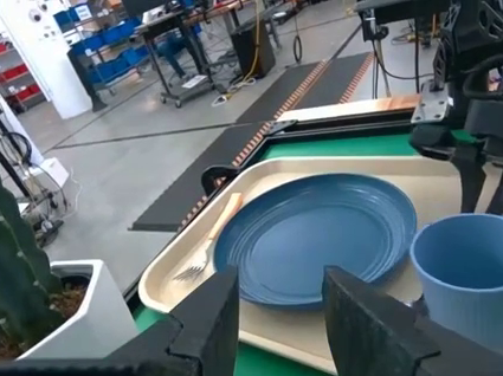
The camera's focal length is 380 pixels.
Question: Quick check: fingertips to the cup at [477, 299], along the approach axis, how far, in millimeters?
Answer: Approx. 127 mm.

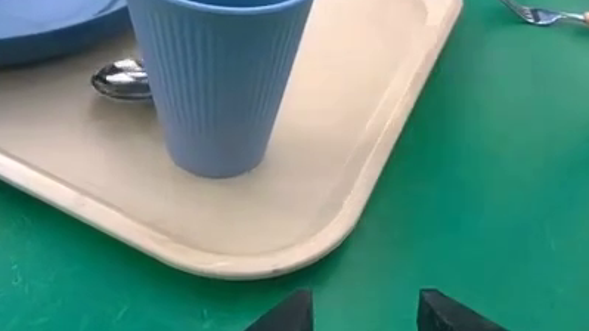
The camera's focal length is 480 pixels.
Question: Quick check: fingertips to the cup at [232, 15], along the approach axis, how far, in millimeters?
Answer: Approx. 90 mm.

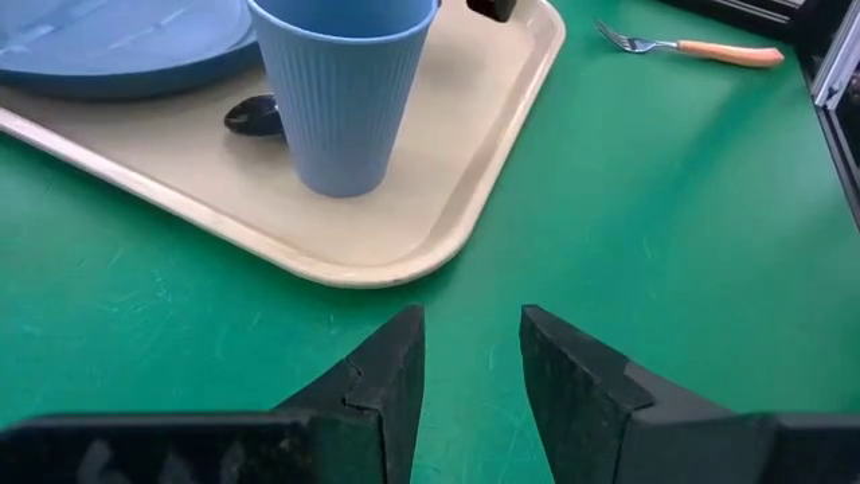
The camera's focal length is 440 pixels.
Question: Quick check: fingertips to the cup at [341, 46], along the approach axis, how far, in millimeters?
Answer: Approx. 88 mm.

